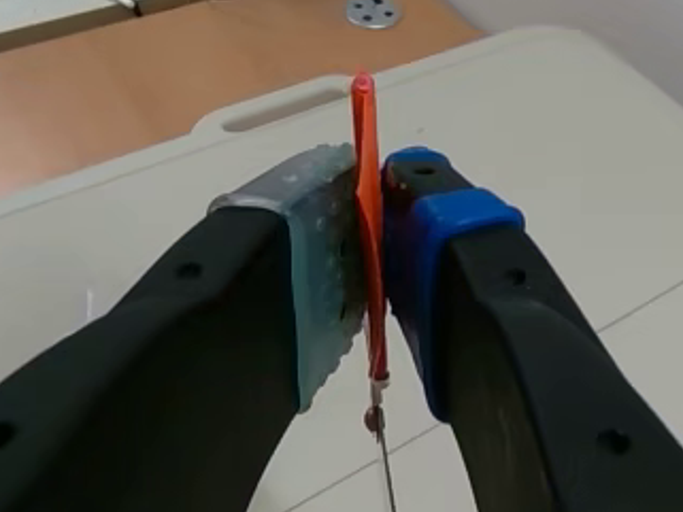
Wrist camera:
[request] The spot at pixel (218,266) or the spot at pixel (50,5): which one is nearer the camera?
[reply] the spot at pixel (218,266)
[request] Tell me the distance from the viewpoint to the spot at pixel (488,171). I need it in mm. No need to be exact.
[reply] around 578 mm
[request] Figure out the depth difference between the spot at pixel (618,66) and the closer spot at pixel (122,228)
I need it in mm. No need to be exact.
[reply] around 117 mm
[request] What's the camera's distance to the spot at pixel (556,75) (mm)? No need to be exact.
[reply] around 646 mm
